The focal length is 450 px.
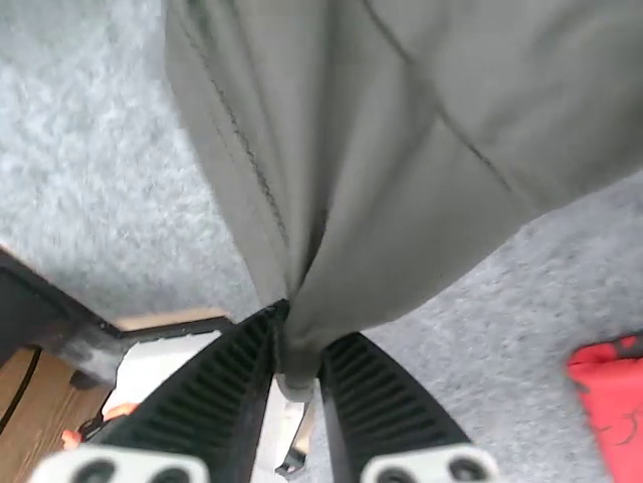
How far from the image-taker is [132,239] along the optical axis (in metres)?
0.214

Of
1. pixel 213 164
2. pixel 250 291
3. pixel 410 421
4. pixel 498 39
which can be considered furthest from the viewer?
pixel 250 291

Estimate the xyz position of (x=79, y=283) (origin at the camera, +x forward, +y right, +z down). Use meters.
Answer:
(0.230, -0.127, 0.021)

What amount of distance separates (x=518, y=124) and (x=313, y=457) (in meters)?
0.234

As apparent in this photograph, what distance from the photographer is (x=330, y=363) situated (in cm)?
10.7

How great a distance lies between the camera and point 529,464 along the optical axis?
0.283m

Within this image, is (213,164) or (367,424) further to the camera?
(213,164)

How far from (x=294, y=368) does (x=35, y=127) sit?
155 mm

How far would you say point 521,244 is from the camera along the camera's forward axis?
0.203 meters

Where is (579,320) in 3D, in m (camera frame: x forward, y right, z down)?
(0.222, 0.121, 0.038)

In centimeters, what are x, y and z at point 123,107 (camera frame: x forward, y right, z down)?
(18.2, -8.3, -5.4)

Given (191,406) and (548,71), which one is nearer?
(191,406)

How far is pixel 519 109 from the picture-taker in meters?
0.165

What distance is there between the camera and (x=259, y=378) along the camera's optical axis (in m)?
0.103

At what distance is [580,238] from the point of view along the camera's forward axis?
0.657 feet

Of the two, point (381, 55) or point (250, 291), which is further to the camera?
point (250, 291)

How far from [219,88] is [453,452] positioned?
0.139 metres

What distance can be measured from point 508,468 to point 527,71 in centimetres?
24.1

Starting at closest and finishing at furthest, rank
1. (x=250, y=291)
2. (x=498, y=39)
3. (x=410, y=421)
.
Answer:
1. (x=410, y=421)
2. (x=498, y=39)
3. (x=250, y=291)

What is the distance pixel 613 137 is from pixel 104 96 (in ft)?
0.637

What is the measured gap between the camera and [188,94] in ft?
0.559

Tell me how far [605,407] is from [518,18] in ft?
0.622

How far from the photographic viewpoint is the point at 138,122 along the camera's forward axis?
185mm
